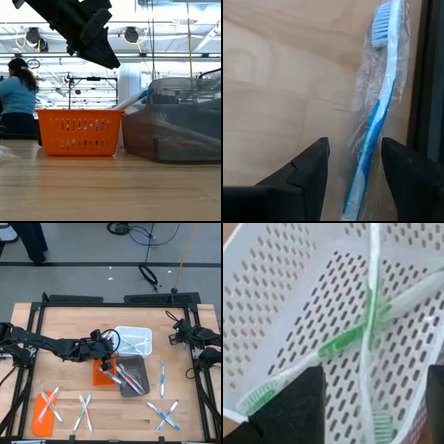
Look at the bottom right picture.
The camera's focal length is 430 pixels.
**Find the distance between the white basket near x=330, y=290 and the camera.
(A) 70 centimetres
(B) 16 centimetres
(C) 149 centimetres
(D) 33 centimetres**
(D) 33 centimetres

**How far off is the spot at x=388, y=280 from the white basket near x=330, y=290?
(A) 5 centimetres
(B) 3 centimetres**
(A) 5 centimetres

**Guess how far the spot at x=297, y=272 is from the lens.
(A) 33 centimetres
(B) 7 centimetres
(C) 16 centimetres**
(A) 33 centimetres

